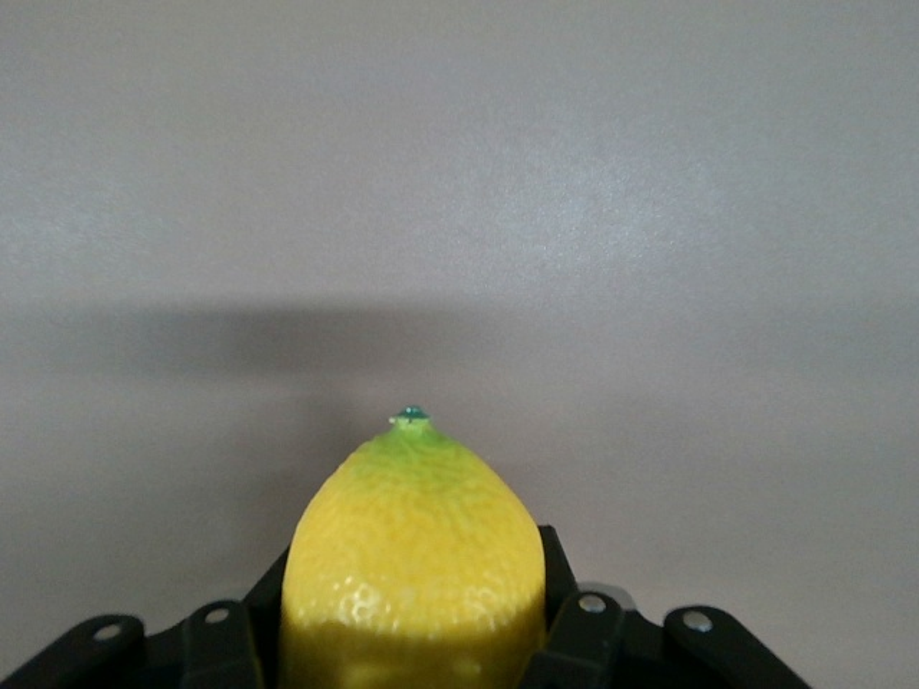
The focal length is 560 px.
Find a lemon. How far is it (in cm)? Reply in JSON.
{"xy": [412, 589], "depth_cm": 10.0}
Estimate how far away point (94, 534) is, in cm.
24.0
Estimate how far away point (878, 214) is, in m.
0.23
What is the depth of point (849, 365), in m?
0.24
